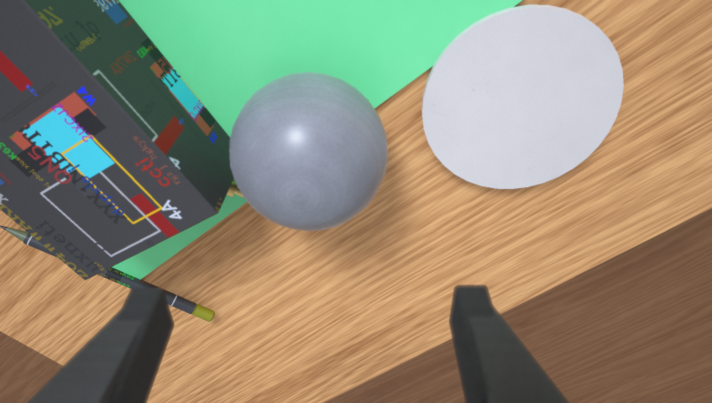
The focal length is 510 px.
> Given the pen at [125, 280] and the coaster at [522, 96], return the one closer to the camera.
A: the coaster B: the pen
A
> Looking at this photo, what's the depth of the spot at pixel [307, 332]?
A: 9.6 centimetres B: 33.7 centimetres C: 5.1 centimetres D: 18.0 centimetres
B
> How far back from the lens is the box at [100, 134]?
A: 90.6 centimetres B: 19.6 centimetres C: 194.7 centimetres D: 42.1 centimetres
B
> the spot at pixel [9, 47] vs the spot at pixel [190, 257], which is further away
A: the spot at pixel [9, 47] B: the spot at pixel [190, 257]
B
